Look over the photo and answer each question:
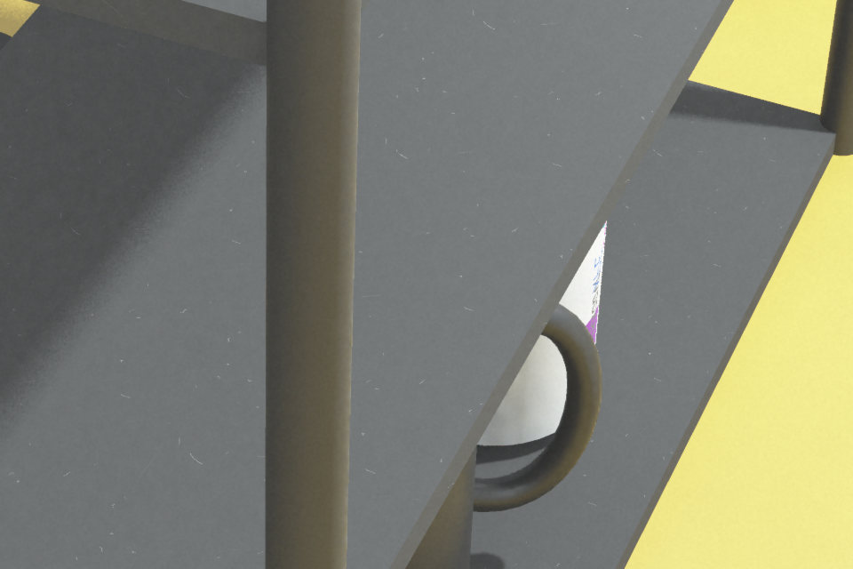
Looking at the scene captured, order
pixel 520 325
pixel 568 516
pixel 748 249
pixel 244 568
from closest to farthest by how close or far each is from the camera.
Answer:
pixel 244 568 → pixel 520 325 → pixel 568 516 → pixel 748 249

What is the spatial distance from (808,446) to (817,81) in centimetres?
19.1

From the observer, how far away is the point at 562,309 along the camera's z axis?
880mm

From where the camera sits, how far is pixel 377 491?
712 mm

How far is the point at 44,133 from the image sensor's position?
806 millimetres

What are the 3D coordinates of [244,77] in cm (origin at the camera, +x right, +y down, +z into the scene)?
(-4.7, -5.3, 82.7)

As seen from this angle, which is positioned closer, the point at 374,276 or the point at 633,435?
the point at 374,276

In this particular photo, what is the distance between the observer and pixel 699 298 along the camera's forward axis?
3.388ft

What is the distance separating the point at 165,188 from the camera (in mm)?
791

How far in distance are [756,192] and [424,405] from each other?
364mm

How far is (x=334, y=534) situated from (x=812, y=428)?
406mm

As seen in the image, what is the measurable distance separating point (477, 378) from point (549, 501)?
22.3cm

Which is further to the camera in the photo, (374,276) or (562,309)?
(562,309)

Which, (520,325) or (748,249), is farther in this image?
(748,249)

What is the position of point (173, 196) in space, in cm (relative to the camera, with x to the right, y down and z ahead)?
(-6.2, -2.2, 78.9)

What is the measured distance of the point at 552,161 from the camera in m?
0.81

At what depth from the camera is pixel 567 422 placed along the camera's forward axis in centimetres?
90.7

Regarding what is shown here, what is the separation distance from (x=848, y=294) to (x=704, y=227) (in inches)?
2.06

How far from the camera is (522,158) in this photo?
80.5cm

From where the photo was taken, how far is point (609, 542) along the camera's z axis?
0.95m

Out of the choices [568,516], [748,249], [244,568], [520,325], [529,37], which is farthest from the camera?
[748,249]

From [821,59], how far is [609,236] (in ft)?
0.46

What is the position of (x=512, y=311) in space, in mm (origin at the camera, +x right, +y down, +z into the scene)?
(20, 6, 760)
